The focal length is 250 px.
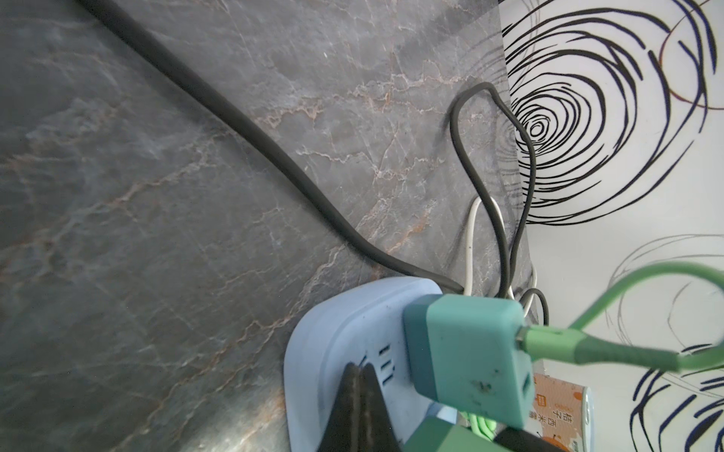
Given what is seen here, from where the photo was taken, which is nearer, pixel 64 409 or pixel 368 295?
pixel 64 409

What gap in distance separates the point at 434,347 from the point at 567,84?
460 millimetres

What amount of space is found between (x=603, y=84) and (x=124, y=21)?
1.677ft

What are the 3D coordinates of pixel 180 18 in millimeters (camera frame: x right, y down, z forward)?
(-67, -73, 94)

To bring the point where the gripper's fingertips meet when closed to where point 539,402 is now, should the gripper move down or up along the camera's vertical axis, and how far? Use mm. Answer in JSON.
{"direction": "down", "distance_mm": 146}

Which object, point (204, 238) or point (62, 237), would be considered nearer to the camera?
point (62, 237)

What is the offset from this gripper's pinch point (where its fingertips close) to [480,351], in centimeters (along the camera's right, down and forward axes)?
(4.6, -0.7, 0.1)

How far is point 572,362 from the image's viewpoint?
0.084 meters

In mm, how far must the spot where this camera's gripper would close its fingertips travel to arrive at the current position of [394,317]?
30

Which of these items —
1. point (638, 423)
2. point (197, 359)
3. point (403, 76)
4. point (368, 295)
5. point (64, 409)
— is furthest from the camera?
point (638, 423)

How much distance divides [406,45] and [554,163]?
1.138 feet

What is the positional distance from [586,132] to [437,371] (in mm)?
442

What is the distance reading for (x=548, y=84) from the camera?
39.2 centimetres

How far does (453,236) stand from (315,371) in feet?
0.571

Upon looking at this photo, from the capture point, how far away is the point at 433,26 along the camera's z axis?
228mm

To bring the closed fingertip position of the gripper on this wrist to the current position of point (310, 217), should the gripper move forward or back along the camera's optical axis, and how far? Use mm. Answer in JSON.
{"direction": "forward", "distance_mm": 32}

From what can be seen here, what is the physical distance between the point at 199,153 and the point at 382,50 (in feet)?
0.468

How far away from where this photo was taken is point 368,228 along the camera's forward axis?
155 millimetres

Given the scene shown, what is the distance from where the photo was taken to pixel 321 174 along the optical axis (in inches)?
5.24

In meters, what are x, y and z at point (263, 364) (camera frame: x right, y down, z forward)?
(-0.040, 0.053, 0.106)

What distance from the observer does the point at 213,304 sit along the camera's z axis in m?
0.095

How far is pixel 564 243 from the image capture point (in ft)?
1.346

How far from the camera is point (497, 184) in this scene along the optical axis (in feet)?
1.033

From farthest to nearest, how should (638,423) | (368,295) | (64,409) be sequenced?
(638,423)
(368,295)
(64,409)

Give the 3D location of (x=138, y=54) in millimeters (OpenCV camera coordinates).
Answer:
(-74, -55, 84)

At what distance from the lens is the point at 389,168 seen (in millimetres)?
172

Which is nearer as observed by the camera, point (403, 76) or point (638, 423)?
point (403, 76)
